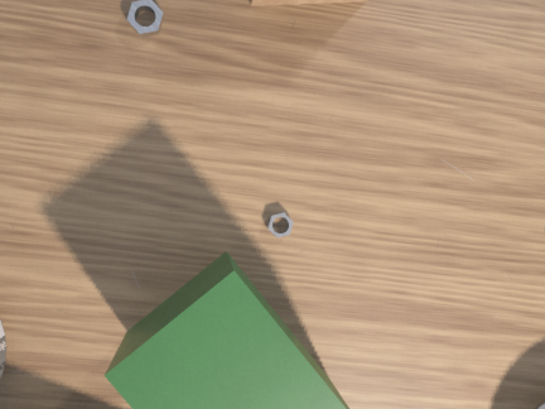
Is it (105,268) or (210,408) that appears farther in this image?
(105,268)

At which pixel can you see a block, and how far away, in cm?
(226,367), 19.4 cm

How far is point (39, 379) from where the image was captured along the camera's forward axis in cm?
24.5

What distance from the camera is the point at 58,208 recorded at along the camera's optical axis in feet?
0.801

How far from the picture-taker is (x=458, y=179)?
0.264 meters

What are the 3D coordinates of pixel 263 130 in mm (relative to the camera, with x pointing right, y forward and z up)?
(-4, 253, 31)

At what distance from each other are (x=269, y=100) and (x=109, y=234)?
8.7 centimetres

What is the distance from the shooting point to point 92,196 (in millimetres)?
246

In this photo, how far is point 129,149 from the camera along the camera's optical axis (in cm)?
24.7

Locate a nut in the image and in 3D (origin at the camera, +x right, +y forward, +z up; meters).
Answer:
[288,227], at (0.007, 0.251, -0.010)

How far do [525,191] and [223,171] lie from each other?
0.134 m

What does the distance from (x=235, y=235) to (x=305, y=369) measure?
7.4 cm

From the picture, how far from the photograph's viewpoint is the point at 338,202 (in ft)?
0.847

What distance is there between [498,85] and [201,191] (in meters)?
0.138

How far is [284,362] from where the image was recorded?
197mm

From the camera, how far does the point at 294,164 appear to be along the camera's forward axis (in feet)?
0.838

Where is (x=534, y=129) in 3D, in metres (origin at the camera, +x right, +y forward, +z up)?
(0.116, 0.268, 0.033)
